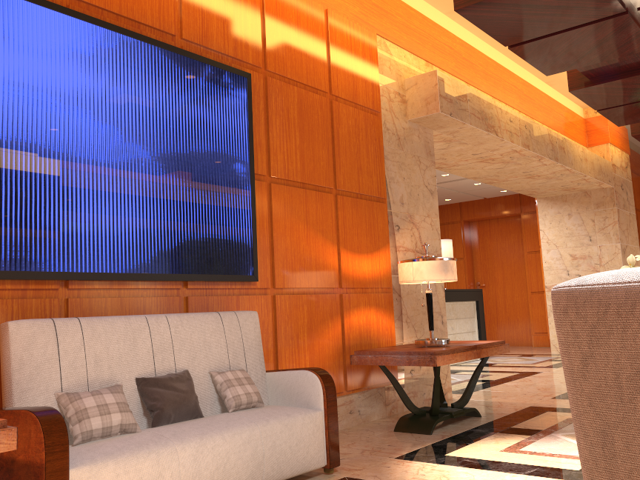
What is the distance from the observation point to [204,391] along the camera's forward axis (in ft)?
11.7

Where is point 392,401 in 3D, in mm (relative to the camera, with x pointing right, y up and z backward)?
(622, -1389, -5727)

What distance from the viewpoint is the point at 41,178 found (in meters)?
3.23

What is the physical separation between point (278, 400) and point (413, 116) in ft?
11.5

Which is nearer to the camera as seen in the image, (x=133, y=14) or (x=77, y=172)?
(x=77, y=172)

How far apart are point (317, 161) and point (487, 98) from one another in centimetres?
291

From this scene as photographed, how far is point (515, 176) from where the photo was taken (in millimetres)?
9712

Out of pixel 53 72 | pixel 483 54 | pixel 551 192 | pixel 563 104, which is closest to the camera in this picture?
pixel 53 72

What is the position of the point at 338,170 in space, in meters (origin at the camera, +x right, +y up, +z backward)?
(0.15, 0.57, -5.37)

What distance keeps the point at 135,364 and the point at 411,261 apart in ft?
7.89

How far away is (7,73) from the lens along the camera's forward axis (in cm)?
314

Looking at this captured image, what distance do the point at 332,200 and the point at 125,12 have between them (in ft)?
7.11

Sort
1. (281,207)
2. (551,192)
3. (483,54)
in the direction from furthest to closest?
1. (551,192)
2. (483,54)
3. (281,207)

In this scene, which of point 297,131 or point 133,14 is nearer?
point 133,14

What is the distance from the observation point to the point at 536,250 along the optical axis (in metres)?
13.2

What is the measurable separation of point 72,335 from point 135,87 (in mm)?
1505

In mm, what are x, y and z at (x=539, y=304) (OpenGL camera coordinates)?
(4318, -1271, -13092)

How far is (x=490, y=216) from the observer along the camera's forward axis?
13798mm

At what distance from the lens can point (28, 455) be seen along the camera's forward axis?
248 cm

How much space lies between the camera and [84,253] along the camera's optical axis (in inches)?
133

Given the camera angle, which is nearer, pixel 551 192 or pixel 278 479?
pixel 278 479

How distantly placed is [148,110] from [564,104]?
8575 mm

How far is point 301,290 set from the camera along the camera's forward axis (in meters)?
4.88
